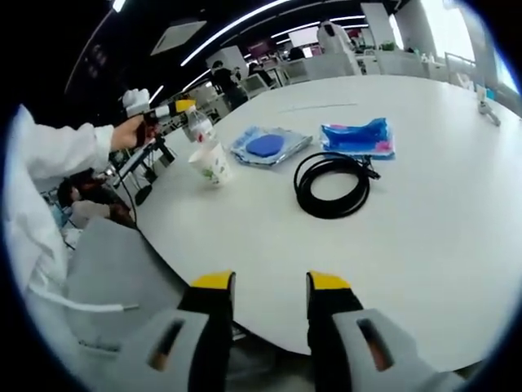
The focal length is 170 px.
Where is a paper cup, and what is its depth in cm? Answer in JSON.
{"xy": [209, 159], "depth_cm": 29.7}
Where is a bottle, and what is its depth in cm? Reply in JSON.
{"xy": [200, 126], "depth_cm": 40.8}
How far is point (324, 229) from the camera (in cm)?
19.1
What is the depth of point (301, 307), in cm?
13.9
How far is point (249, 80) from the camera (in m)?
2.428
